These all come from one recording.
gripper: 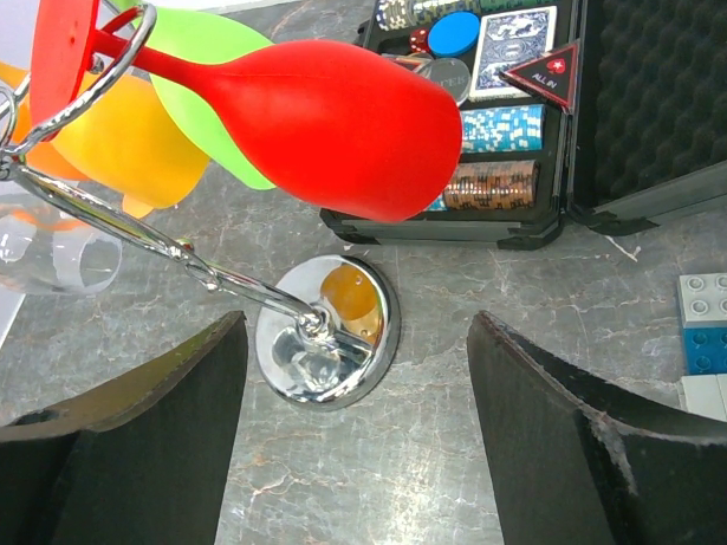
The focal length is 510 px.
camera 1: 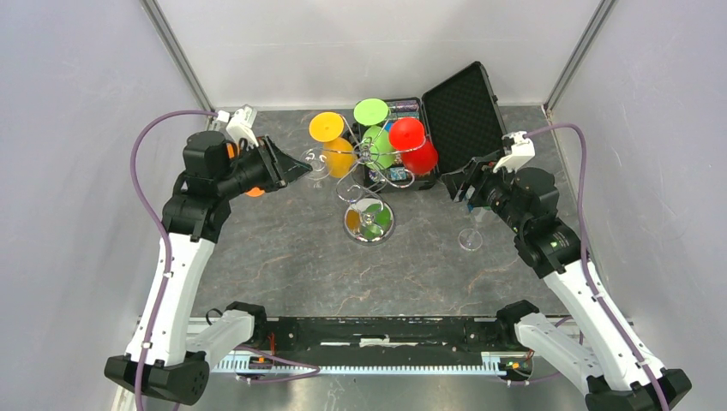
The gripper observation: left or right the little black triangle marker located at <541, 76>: right
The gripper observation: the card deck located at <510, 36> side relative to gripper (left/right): right
